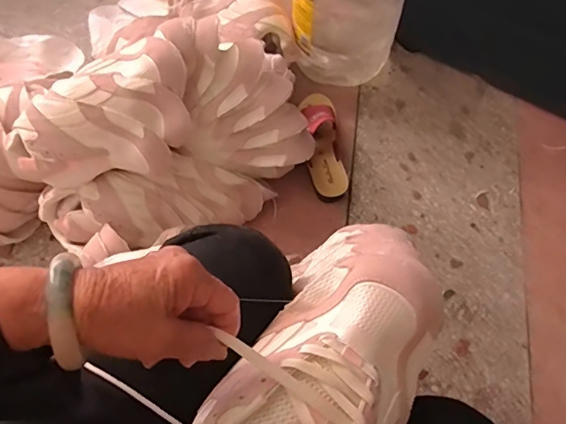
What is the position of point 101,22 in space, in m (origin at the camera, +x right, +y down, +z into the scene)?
(-0.383, -0.401, 0.994)

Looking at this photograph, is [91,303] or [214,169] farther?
[214,169]

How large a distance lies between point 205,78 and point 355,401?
534 millimetres

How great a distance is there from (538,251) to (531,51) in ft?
1.334

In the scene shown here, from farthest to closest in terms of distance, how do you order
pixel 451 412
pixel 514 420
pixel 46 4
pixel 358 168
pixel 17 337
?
pixel 46 4 > pixel 358 168 > pixel 514 420 > pixel 451 412 > pixel 17 337

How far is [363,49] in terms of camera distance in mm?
955

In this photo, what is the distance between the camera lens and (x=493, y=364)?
2.581 ft

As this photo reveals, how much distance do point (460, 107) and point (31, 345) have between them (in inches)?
36.32

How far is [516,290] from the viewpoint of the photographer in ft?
2.719

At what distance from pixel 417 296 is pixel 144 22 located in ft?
2.588

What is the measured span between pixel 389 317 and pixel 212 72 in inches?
19.39

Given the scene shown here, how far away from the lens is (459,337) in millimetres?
801

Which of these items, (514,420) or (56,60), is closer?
(514,420)

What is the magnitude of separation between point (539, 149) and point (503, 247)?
224 mm

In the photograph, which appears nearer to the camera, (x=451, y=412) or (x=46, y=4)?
(x=451, y=412)

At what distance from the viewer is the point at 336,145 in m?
0.920

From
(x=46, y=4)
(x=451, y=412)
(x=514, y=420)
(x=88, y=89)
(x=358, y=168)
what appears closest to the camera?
(x=451, y=412)

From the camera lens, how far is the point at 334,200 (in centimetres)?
87.3

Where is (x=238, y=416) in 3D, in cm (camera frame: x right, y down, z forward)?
(-2.8, 13.1, 30.0)

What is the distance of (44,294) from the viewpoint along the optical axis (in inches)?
9.82

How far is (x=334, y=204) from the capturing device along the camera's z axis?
880mm

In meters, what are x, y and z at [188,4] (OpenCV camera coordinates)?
(-0.186, -0.407, 0.920)

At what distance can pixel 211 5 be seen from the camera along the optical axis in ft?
2.950
